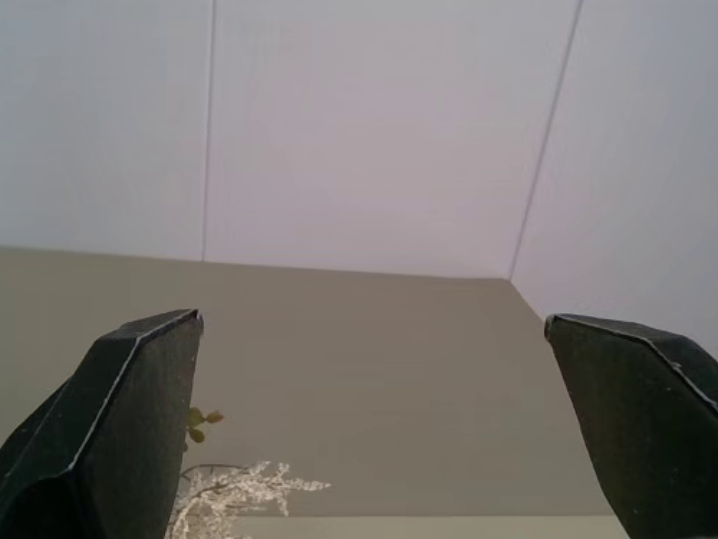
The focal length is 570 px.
Not the pixel distance, the real one: how far is pixel (181, 372) from pixel (645, 536)?
Options: 157 millimeters | 72 millimeters
Answer: 72 millimeters
please estimate depth for pixel (161, 515)
Options: 49 millimeters | 79 millimeters
Answer: 79 millimeters
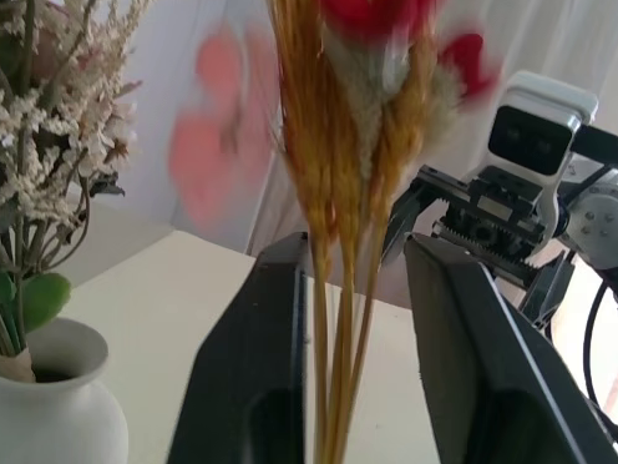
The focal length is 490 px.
Not the pixel distance, the real one: how far is pixel (15, 306) from pixel (130, 272)?
Options: 411 millimeters | 857 millimeters
Answer: 411 millimeters
please estimate depth for pixel (246, 287)
Options: 121 millimeters | 312 millimeters | 195 millimeters | 76 millimeters
Answer: 76 millimeters
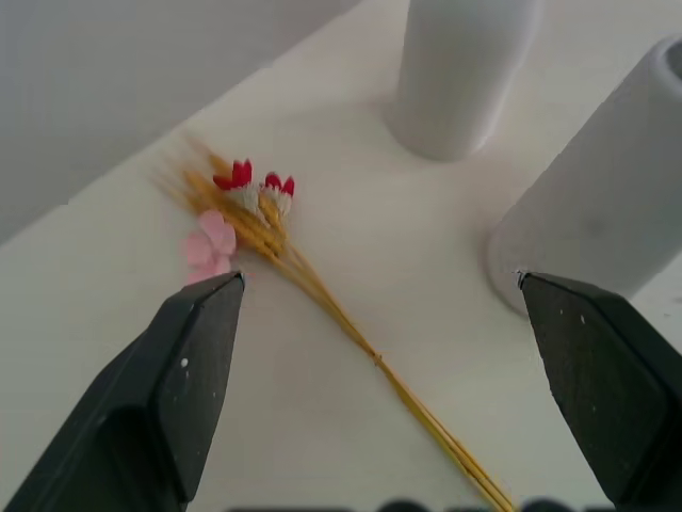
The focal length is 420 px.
Not the pixel distance, the real one: how far is pixel (288, 280) from pixel (579, 223)?
Options: 74 millimeters | 154 millimeters
Answer: 154 millimeters
please estimate depth for pixel (384, 165)
Options: 148 millimeters | 621 millimeters | 303 millimeters
Answer: 303 millimeters
